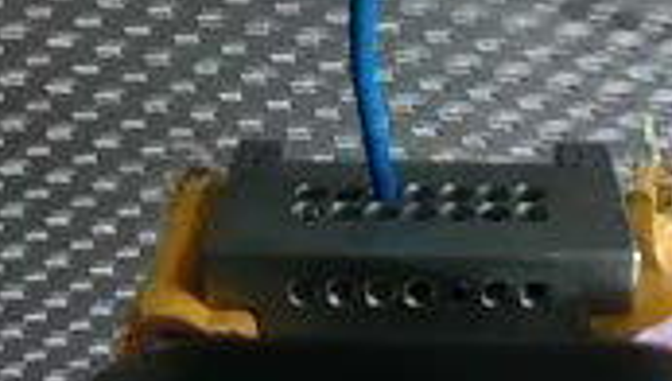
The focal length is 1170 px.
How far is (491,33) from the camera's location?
469 mm

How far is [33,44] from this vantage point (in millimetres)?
509

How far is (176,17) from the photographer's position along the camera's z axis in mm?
492

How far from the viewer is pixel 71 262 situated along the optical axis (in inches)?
21.42

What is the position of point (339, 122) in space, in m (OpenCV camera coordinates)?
(0.002, -0.029, 0.496)

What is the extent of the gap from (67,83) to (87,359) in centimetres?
13.4

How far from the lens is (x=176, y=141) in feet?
1.682

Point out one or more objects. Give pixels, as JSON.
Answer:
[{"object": "black connector", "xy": [413, 227]}]

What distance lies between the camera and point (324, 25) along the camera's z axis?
0.482 metres

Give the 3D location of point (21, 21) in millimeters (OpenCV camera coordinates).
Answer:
(-132, -72, 506)

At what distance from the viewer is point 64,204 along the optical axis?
1.752 ft

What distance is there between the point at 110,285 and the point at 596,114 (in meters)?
0.233

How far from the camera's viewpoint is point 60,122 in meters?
0.520
